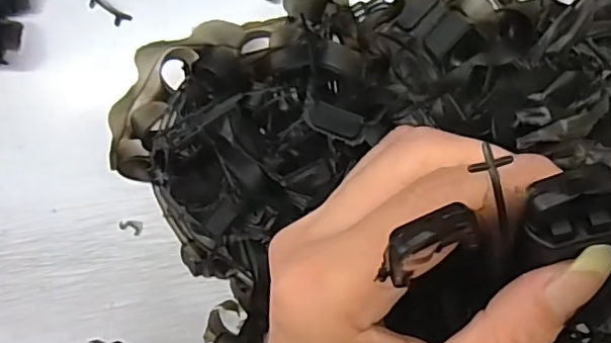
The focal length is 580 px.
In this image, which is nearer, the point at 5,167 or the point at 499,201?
the point at 499,201

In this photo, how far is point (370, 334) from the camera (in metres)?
0.139

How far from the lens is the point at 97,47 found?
0.292m

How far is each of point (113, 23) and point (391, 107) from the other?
0.145 metres

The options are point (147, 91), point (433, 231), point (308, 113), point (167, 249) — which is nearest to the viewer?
point (433, 231)

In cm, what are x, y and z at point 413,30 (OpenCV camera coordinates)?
(4.4, -5.6, 23.4)

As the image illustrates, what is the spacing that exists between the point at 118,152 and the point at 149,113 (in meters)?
0.030

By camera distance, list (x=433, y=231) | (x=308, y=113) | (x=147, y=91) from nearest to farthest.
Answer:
(x=433, y=231), (x=308, y=113), (x=147, y=91)

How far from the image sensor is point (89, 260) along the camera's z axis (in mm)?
301

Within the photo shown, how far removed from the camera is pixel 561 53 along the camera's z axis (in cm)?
23.5

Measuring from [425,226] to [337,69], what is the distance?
0.419 ft

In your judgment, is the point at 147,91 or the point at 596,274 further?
the point at 147,91

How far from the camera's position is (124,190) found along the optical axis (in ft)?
0.951

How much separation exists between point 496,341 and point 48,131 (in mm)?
247

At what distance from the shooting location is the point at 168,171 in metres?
0.260

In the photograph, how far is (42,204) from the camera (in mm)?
304

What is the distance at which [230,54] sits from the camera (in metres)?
0.244

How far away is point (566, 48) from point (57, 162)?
0.242m

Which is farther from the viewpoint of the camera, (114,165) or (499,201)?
(114,165)

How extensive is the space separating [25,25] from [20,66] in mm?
20

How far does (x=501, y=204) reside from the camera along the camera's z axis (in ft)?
0.399

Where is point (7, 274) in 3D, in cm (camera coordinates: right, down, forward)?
(-15.0, 5.3, 31.0)

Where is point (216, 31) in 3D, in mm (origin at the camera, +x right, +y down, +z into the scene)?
(-35, -56, 245)
